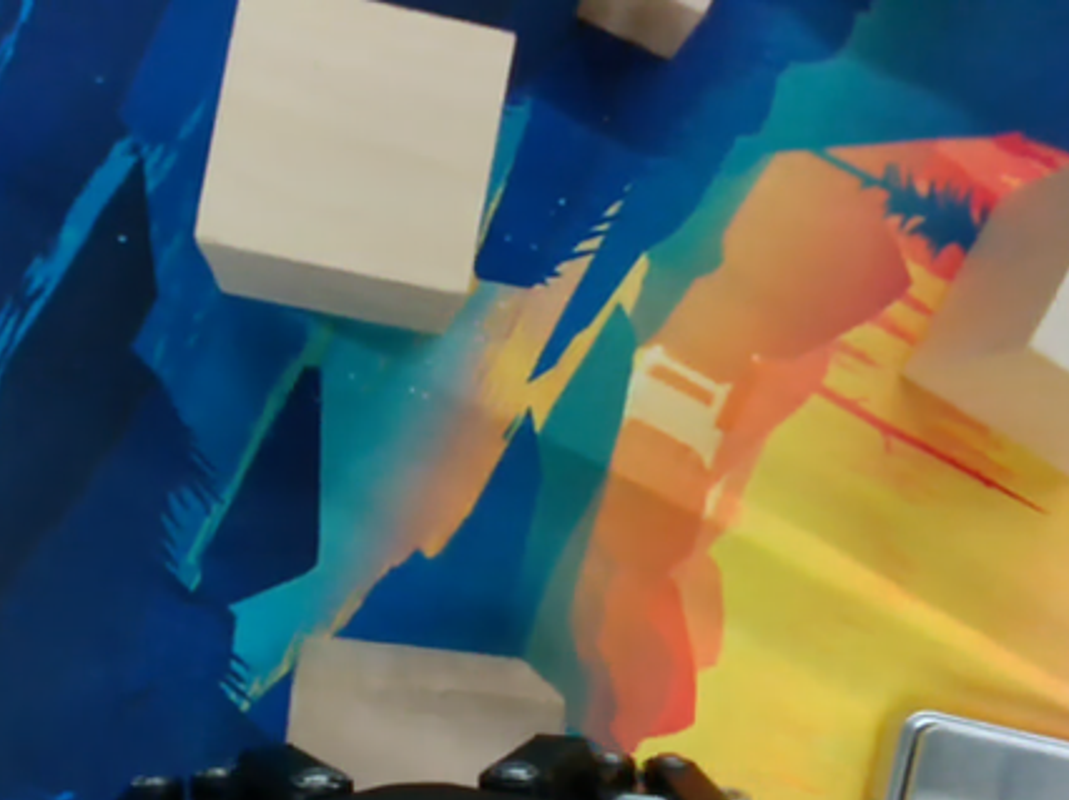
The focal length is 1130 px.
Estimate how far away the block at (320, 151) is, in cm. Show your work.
True size ≈ 6.1 cm
Edges: (213, 132), (487, 182)
Size in pixels = sqrt((487 - 213)^2 + (182 - 132)^2) = 279 px
Depth = focal length * true size / size in pixels = 1130 * 6.1 / 279 = 24.7 cm
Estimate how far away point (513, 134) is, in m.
0.31
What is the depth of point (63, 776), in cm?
29.8
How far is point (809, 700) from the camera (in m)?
0.31
